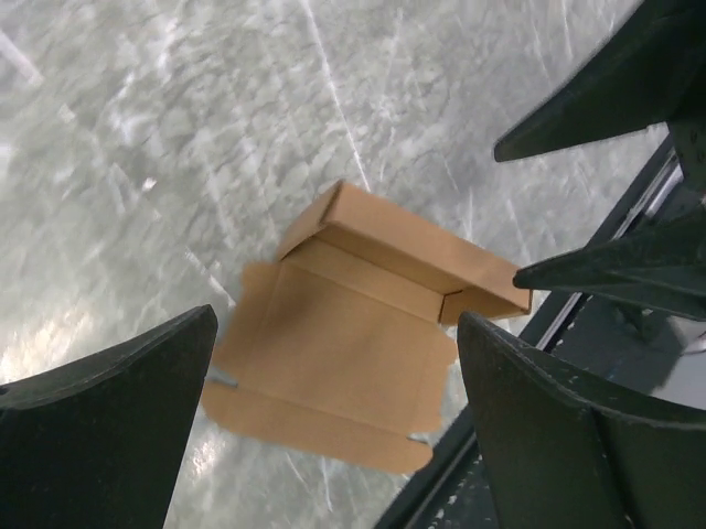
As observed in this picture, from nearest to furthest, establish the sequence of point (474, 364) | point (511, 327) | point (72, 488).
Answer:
1. point (72, 488)
2. point (474, 364)
3. point (511, 327)

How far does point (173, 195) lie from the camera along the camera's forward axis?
0.842 feet

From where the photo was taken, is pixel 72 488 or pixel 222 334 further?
pixel 222 334

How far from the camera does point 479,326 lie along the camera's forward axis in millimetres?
125

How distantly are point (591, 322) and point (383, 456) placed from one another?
23.1 centimetres

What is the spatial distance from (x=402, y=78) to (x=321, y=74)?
6.8 centimetres

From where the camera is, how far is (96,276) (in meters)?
0.235

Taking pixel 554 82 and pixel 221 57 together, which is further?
pixel 554 82

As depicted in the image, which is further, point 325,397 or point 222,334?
point 325,397

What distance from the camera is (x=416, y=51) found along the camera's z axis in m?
0.348

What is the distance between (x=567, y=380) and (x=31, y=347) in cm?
24.6

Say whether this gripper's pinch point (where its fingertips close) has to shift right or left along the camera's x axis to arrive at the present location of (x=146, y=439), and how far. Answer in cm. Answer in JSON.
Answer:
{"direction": "left", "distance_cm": 4.3}

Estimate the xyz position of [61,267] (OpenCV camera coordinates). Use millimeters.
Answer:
(-155, 0, 228)

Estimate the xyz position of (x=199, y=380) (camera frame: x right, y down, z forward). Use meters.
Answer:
(-0.048, 0.035, 0.134)

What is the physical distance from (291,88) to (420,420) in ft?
0.816

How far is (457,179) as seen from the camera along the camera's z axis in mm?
347

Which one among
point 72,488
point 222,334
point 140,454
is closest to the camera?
point 72,488

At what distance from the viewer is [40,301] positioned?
22.3cm

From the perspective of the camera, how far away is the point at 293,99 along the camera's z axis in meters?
0.297

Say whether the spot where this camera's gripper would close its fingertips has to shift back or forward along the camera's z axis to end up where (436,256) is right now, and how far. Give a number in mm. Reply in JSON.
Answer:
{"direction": "forward", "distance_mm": 72}

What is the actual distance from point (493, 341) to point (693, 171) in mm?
148

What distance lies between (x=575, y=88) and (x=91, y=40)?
0.861 ft

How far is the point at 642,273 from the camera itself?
0.156 meters

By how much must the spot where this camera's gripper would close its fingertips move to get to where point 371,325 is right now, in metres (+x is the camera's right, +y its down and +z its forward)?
(0.019, 0.022, 0.148)

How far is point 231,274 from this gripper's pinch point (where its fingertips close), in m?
0.134

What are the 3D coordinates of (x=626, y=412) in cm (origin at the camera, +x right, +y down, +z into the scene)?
(4.2, 2.2, 6.5)

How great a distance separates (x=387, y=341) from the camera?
0.301 meters
